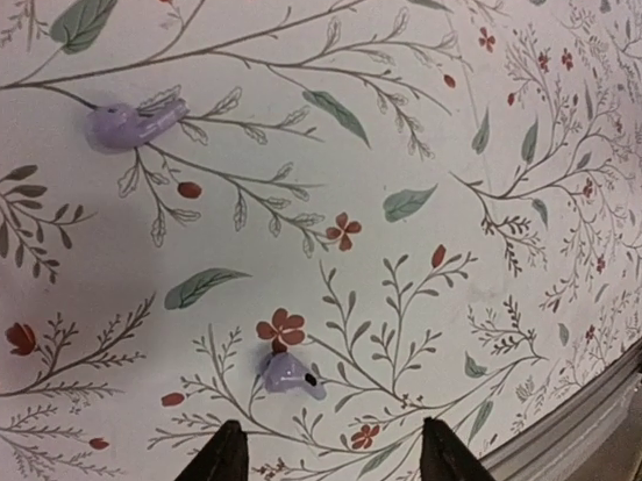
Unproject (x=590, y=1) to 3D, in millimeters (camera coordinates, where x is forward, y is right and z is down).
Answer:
(233, 220, -198)

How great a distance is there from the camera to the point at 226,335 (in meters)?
0.141

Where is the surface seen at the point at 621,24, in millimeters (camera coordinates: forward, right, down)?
(266, 288, -209)

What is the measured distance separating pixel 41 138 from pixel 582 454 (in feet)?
1.738

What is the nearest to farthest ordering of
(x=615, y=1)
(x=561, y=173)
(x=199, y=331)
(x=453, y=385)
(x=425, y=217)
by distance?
(x=199, y=331)
(x=425, y=217)
(x=453, y=385)
(x=561, y=173)
(x=615, y=1)

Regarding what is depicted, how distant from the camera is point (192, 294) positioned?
134mm

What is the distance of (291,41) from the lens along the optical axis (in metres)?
0.136

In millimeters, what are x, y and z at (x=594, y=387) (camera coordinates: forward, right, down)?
(317, 276, 150)

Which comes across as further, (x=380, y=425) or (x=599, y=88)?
(x=599, y=88)

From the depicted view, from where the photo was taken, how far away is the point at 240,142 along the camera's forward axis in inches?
5.27

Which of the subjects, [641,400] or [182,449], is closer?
[182,449]

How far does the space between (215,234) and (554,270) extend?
22.0 cm

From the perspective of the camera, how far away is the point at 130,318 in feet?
0.409

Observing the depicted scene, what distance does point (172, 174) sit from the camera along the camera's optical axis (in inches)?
4.93

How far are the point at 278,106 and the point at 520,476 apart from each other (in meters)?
0.342

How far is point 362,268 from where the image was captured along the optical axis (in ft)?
0.538

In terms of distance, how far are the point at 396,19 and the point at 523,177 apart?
116mm

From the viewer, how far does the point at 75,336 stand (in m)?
0.116

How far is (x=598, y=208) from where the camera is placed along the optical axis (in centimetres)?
26.0

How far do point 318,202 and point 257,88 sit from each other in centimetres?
4.8

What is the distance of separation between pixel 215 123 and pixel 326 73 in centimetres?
4.8

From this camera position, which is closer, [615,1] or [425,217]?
[425,217]

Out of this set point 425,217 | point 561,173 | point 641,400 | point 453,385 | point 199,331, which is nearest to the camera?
point 199,331
